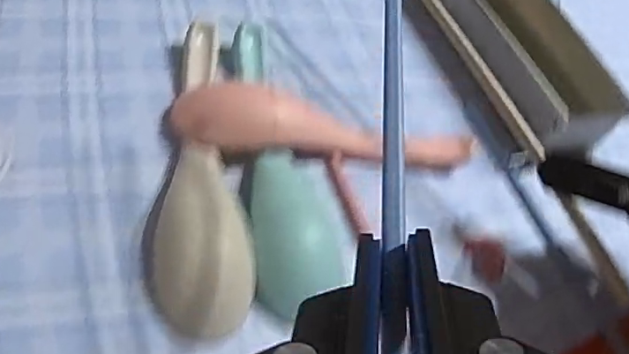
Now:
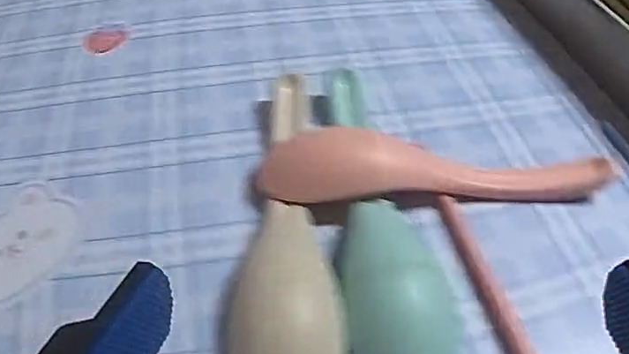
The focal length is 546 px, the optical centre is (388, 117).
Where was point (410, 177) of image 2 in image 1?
[306, 134]
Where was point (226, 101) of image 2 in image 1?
[138, 37]
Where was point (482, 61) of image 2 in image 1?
[368, 33]
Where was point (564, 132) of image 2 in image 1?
[434, 109]
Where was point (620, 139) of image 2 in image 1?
[482, 123]
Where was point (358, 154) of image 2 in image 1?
[263, 108]
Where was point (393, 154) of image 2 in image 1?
[291, 112]
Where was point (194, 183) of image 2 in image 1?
[111, 116]
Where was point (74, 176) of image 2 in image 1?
out of view
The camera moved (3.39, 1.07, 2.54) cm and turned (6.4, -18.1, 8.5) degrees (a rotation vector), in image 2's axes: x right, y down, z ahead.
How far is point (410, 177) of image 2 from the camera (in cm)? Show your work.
In image 1: (306, 134)
Lens distortion: small
With the camera's turn undone = (306, 134) rotated by (-6.4, 18.1, -8.5) degrees = (488, 195)
Shift in x = 488 − 410 = 78 px
Pixels from centre = 488 − 388 = 100 px
Depth = (focal length × move right − pixels from centre × move ahead) ÷ shift = (546 × 3.39 − 100 × 2.54) ÷ 78 = (1850.94 − 254) ÷ 78 = 1596.94 ÷ 78 = 20.5 cm
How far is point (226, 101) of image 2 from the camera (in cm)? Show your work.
In image 1: (138, 37)
Lens distortion: too large to triangulate
Depth ≈ 24.8 cm
